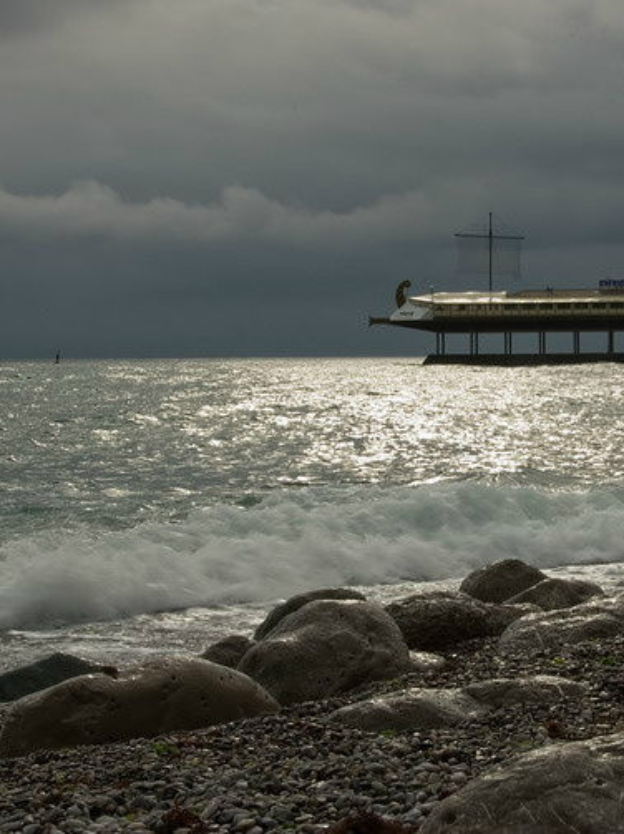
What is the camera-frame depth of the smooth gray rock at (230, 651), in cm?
739.5
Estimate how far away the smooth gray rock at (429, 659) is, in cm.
680.5
